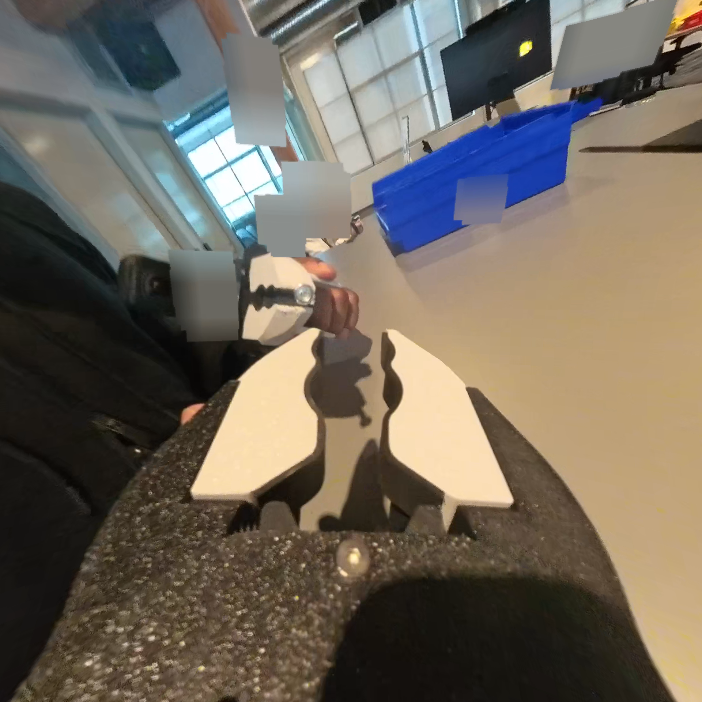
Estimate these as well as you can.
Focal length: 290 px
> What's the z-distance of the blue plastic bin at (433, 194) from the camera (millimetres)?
459 mm.
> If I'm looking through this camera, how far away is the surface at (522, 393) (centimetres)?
21.3 cm.
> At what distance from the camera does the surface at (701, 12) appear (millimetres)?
3117 mm.
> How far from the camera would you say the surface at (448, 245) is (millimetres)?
472 mm.
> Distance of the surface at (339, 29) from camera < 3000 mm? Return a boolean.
False
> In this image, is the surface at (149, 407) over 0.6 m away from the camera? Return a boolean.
False
